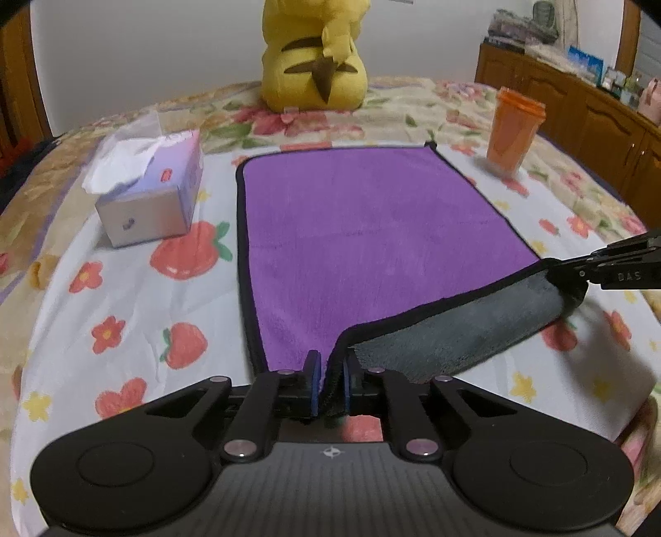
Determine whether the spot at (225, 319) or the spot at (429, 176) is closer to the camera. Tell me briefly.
The spot at (225, 319), by the look of it.
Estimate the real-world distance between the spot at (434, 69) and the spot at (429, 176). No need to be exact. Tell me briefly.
~164 cm
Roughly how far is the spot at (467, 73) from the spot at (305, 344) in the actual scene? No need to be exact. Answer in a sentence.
It's about 207 cm.
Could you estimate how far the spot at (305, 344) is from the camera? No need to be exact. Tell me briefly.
Approximately 20 cm.
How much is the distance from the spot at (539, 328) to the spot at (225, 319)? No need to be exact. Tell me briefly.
About 25 cm, straight-line.
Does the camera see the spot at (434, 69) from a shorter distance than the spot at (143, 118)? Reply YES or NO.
NO
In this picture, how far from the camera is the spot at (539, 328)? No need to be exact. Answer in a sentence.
It's 22 cm away.
